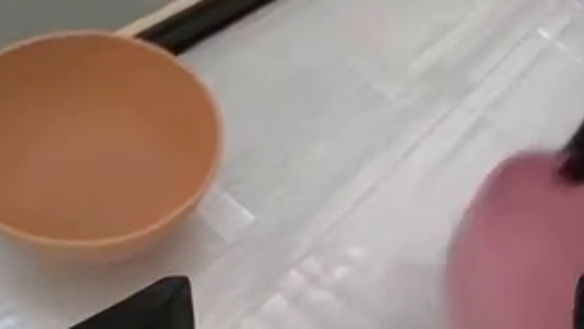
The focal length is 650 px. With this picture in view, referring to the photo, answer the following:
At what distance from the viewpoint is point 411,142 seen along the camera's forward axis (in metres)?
0.506

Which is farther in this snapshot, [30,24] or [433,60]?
[30,24]

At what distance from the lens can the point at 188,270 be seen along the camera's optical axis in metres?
0.406

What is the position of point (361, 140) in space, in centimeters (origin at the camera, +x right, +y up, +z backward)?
(5.4, 1.8, -49.7)

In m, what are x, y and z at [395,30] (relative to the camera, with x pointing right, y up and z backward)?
(0.093, 0.119, -0.579)

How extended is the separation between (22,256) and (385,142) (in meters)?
0.268

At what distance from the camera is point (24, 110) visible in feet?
1.277

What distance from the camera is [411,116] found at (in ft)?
1.714

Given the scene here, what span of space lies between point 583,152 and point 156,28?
31.9 cm

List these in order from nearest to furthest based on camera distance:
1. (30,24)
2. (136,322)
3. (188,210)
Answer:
1. (136,322)
2. (188,210)
3. (30,24)

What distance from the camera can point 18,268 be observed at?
385 millimetres

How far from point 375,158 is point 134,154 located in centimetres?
17.9

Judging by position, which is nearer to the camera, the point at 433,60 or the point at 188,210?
the point at 188,210

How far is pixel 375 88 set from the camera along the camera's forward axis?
0.532m

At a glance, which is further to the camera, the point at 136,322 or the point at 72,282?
the point at 72,282

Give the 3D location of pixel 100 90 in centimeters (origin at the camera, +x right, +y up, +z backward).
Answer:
(-11.9, 4.6, -41.0)

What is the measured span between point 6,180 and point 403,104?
11.93 inches

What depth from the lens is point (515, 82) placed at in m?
0.575

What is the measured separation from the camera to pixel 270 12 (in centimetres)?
55.8

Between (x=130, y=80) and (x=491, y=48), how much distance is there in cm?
34.5

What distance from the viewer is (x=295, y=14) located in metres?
0.563

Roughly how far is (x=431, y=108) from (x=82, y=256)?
0.313 m

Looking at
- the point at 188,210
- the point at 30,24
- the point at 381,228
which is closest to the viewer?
the point at 188,210
